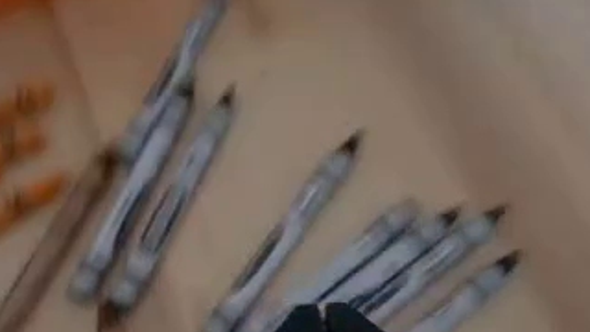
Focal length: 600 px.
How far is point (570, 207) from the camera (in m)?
0.21
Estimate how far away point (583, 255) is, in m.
0.20
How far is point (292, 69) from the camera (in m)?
0.24
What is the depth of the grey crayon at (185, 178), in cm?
22.6
